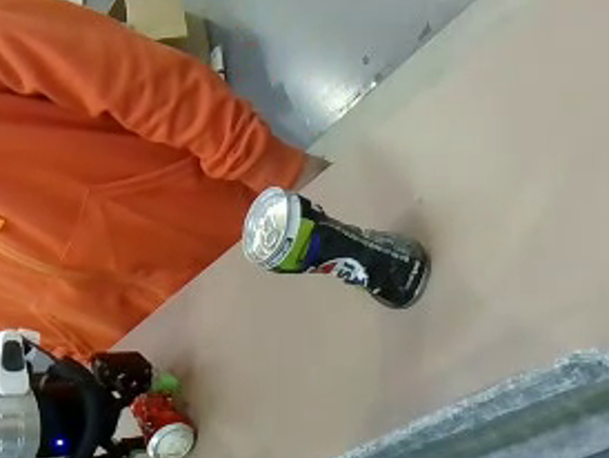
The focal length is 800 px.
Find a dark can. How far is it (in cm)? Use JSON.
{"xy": [334, 250], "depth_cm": 53.9}
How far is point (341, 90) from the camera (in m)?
2.32
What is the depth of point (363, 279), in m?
0.56
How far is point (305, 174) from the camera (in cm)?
101.4
